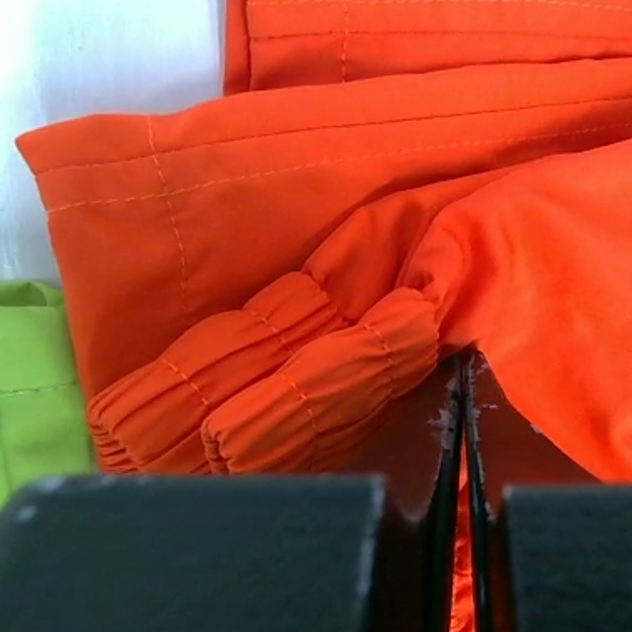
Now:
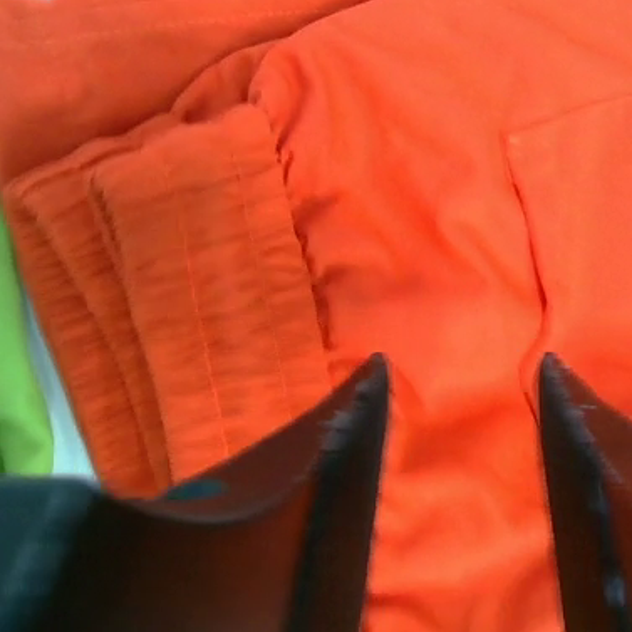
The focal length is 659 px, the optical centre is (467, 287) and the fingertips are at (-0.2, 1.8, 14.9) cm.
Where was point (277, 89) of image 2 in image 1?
[448, 265]
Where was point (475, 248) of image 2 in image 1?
out of view
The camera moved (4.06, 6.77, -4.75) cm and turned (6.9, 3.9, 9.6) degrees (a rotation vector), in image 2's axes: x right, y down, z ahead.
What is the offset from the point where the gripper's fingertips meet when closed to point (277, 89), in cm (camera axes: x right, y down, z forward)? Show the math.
Match in image 1: (448, 265)
Lens distortion: small
Corrected for the turn = (448, 265) rotated by (-6.9, -3.9, -9.6) degrees = (406, 352)
Shift in y = 352 - 89 = 263 px
Pixels from centre = 352 - 287 = 65 px
Depth = (focal length · move down - pixels from centre · move ahead) / shift = (659 · 6.77 - 65 · (-4.75)) / 263 = (4461.43 - (-308.75)) / 263 = 4770.18 / 263 = 18.1 cm
Right of the camera = (x - centre x) · depth / focal length = (277 - 467) · 18.1 / 659 = -5.2 cm
Down from the camera = (y - centre y) · depth / focal length = (89 - 287) · 18.1 / 659 = -5.4 cm
From the fingertips = (right, down, depth) - fingertips = (-5.2, -5.4, 18.1) - (-0.2, 1.8, 14.9) = (-5.0, -7.2, 3.2) cm
Between the fingers? no
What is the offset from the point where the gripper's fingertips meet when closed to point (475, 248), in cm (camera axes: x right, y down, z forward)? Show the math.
Match in image 1: out of view, so can't triangulate
Depth by eye ≈ 20.5 cm
Right of the camera = (x - centre x) · depth / focal length = (475 - 467) · 20.5 / 659 = 0.2 cm
Down from the camera = (y - centre y) · depth / focal length = (248 - 287) · 20.5 / 659 = -1.2 cm
From the fingertips = (right, down, depth) - fingertips = (0.2, -1.2, 20.5) - (-0.2, 1.8, 14.9) = (0.4, -3.0, 5.6) cm
Between the fingers? no
